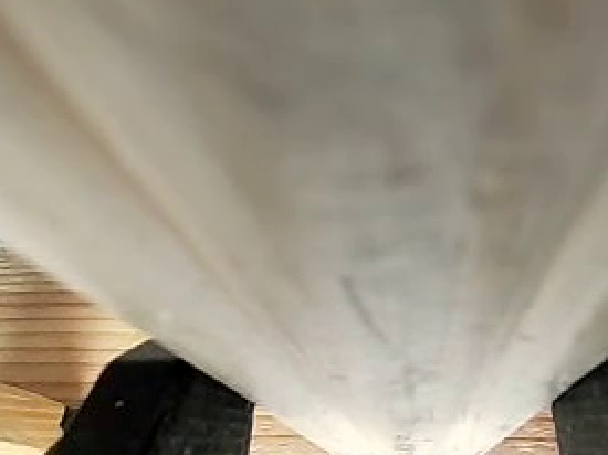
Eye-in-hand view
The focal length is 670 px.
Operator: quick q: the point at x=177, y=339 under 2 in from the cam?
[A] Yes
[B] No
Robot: B
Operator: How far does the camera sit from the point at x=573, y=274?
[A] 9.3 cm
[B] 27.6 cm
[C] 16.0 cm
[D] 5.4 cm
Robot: D
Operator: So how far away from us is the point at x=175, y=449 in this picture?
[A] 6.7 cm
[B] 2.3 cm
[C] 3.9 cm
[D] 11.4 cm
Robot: A
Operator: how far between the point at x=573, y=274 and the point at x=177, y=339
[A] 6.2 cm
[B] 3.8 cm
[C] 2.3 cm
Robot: B
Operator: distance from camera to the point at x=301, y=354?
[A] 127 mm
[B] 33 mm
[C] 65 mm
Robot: C
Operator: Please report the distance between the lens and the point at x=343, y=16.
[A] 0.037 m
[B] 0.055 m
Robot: A
